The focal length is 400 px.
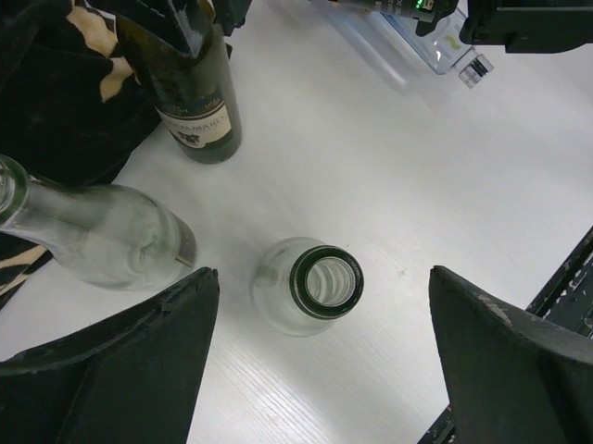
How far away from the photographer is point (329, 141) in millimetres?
488

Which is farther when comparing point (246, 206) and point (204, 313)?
point (246, 206)

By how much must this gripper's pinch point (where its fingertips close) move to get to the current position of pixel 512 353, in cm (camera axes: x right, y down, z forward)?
(3.5, 0.8, -7.0)

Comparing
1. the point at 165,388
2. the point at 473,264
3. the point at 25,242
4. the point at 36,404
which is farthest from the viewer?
the point at 473,264

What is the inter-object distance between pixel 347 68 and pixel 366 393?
0.393m

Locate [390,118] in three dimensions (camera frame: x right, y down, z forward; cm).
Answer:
(11.9, -13.0, 49.8)

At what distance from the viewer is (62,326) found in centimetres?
43.5

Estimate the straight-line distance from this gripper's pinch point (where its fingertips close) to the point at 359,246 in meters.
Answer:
0.327

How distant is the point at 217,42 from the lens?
29.2cm

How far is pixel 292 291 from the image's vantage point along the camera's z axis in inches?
6.68

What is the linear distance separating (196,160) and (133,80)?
0.104 meters

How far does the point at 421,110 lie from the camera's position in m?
0.503

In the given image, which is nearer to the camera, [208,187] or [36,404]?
[36,404]

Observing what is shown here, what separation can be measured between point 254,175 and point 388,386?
0.942ft

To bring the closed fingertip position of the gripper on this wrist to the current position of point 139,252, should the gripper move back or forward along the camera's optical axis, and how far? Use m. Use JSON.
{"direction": "forward", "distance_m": 0.144}

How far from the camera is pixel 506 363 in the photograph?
0.082 meters

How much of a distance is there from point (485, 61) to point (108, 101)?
0.394 meters

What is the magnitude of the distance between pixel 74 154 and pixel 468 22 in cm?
32.1

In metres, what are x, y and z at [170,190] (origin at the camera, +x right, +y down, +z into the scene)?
(-0.141, -0.036, 0.466)

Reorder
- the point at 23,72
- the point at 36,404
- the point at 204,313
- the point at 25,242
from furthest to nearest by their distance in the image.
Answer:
the point at 25,242 > the point at 23,72 > the point at 204,313 > the point at 36,404

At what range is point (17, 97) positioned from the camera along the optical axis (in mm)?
302

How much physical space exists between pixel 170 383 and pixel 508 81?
22.48 inches

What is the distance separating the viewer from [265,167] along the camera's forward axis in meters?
0.477

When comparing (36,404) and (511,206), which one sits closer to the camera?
(36,404)

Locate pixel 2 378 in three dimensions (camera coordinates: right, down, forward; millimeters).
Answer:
(-37, 20, 53)

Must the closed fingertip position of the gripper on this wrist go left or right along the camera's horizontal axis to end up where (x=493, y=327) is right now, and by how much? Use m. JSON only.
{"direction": "right", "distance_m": 0.035}

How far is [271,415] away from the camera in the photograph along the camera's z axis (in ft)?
1.419
